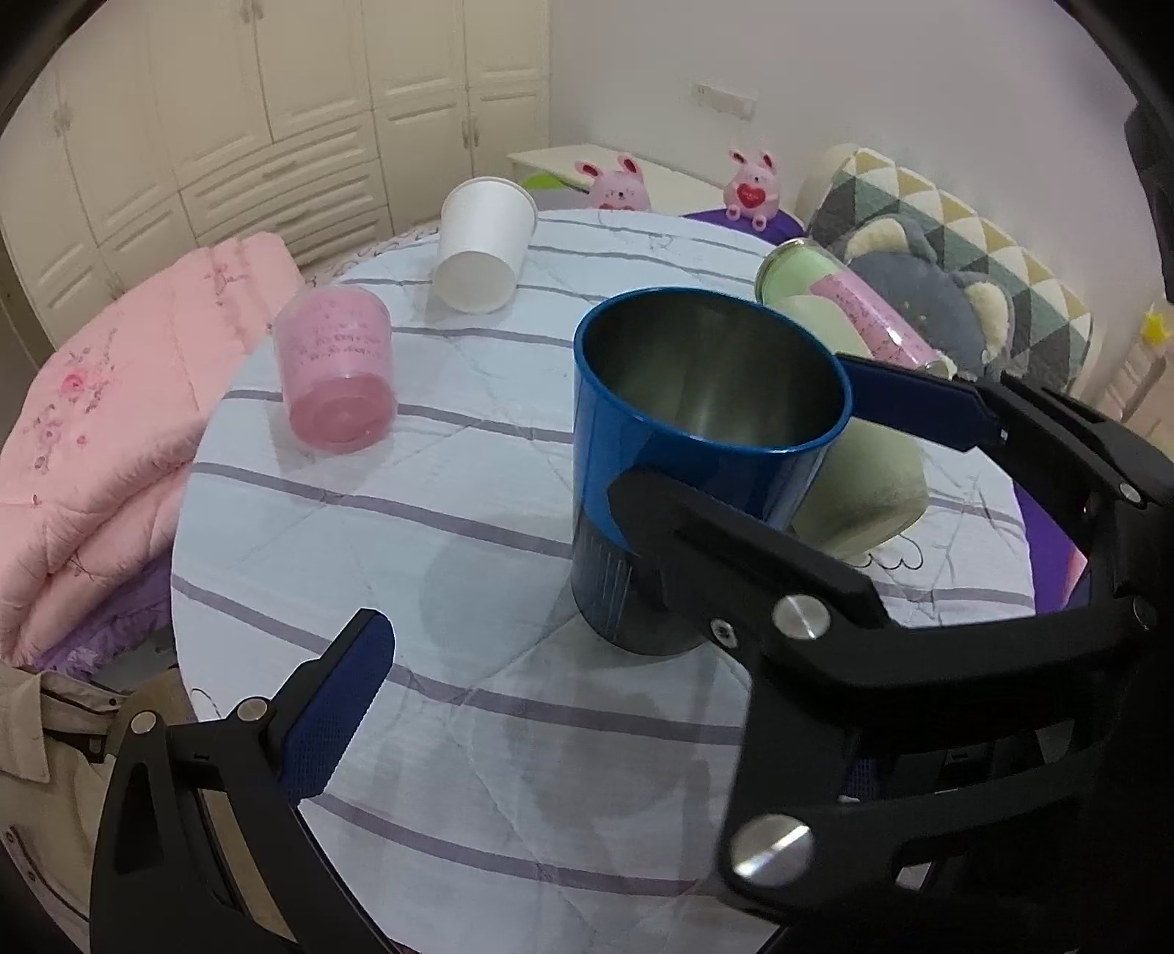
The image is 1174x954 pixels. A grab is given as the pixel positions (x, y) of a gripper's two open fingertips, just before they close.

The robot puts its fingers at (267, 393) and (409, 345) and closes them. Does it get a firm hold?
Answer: Yes

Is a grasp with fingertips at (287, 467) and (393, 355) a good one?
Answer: No

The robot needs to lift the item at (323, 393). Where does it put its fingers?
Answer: [[267, 393], [410, 340]]

